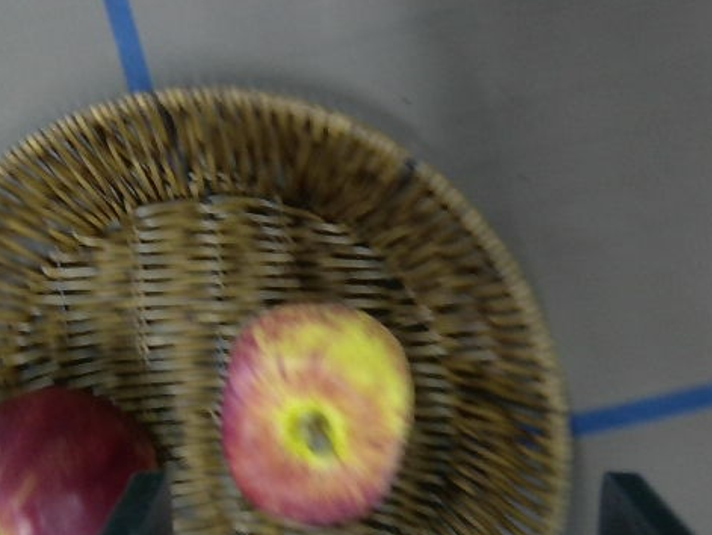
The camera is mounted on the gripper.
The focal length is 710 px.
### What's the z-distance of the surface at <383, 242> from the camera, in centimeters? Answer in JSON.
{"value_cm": 29.1}

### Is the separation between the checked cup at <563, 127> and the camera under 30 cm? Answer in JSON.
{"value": null}

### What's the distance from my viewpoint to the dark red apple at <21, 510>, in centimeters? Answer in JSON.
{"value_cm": 24.2}

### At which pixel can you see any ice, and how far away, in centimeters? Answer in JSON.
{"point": null, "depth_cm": null}

